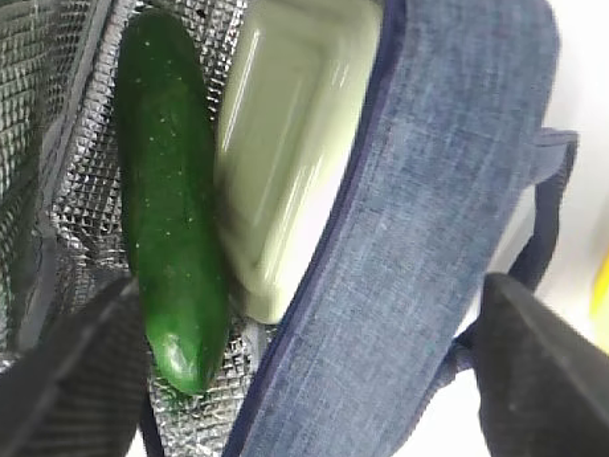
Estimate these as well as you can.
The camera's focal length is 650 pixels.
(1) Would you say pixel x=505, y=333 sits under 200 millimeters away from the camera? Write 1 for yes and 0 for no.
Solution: 1
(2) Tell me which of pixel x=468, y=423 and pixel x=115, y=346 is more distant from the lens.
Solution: Pixel x=468, y=423
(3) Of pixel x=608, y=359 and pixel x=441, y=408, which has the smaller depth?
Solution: Pixel x=608, y=359
